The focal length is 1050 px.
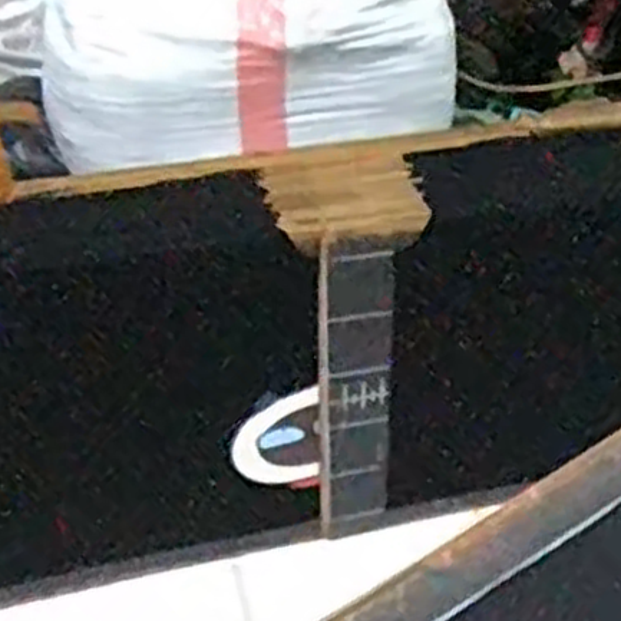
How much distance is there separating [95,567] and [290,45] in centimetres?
84.9

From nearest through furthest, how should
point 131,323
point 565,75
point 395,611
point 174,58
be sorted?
point 395,611 → point 174,58 → point 131,323 → point 565,75

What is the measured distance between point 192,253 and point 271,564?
54.8 centimetres

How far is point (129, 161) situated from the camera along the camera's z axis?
147.0 centimetres

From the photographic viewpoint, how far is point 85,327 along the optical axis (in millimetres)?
1563

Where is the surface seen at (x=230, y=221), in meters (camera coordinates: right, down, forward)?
(-0.115, -0.127, 1.491)

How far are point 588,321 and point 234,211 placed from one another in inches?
23.99

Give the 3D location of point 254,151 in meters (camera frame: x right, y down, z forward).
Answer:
(-0.079, -0.224, 1.463)

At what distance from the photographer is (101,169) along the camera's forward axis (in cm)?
147.2

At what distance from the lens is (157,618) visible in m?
1.707

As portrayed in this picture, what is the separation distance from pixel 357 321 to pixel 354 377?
106mm

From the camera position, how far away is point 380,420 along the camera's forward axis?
163.0 centimetres

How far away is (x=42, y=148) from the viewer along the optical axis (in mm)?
1709

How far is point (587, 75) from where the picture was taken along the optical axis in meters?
1.979

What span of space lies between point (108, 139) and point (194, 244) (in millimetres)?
193

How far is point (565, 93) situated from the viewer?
200.8 cm

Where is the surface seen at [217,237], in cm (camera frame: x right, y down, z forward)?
(-13.4, -10.6, 150.5)

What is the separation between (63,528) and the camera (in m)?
1.610

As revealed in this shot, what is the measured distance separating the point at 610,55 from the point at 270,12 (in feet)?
2.775

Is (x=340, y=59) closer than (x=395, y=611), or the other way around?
(x=395, y=611)

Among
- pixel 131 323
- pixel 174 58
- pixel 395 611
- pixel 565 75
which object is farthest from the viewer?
pixel 565 75

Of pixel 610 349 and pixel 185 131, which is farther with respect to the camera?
pixel 610 349

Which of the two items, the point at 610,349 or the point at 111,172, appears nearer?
the point at 111,172
